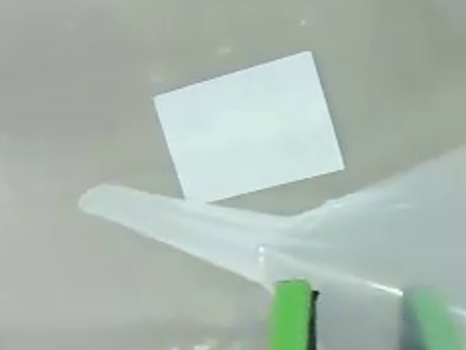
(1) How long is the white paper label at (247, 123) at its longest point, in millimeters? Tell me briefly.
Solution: Maybe 51 millimetres.
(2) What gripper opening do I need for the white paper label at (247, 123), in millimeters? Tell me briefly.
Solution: About 36 millimetres, judging by the image.
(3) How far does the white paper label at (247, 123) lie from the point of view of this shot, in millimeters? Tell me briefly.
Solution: The camera is 212 millimetres from the white paper label at (247, 123).
